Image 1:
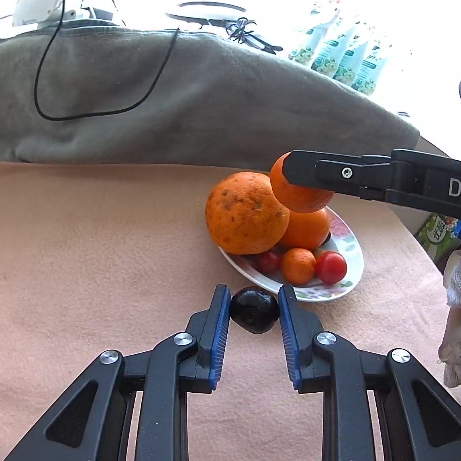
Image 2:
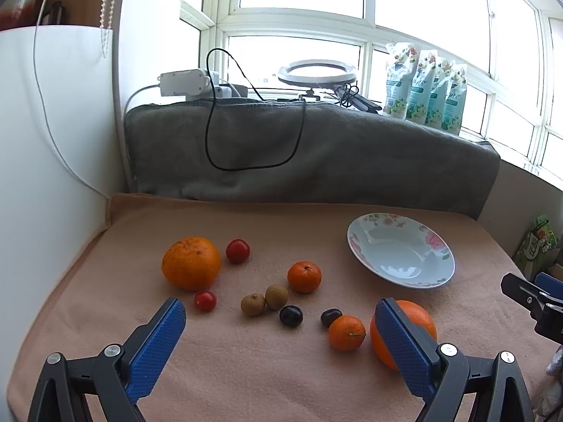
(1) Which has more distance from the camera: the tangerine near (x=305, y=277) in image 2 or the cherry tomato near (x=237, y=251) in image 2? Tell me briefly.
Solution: The cherry tomato is further away.
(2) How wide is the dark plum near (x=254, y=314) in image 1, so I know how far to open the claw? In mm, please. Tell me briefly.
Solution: Around 24 mm across.
